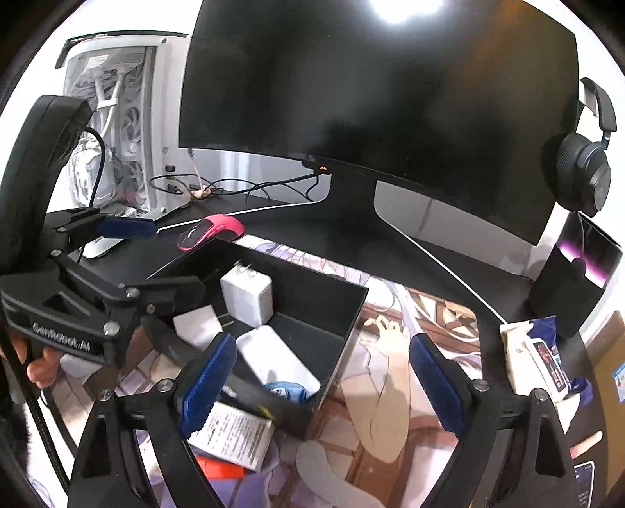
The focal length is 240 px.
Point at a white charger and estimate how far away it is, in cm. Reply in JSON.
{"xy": [246, 288], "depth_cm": 20.8}
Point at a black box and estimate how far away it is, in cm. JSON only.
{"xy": [317, 307], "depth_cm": 23.0}
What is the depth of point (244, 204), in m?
0.508
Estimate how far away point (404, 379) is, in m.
0.207
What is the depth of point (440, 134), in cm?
21.5
